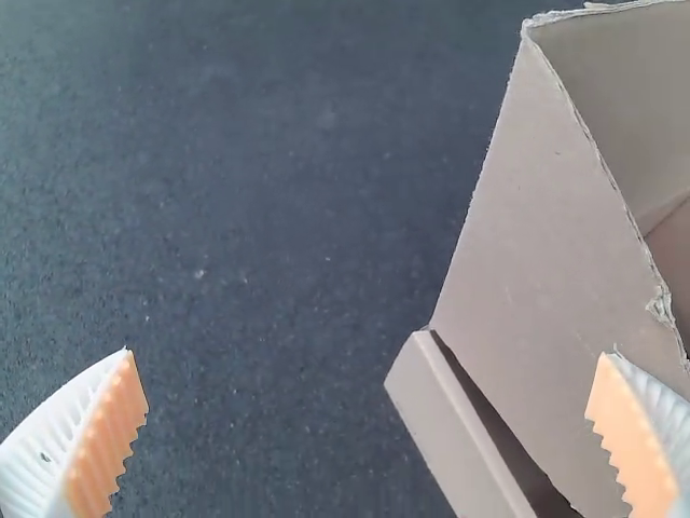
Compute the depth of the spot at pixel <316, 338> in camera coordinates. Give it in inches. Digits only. 11.3
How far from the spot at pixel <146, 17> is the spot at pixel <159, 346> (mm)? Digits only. 247
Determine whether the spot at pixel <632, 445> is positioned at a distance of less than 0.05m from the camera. nope
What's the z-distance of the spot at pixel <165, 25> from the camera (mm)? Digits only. 365
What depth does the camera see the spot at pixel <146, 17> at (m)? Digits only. 0.368
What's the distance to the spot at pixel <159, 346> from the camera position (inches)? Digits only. 10.9
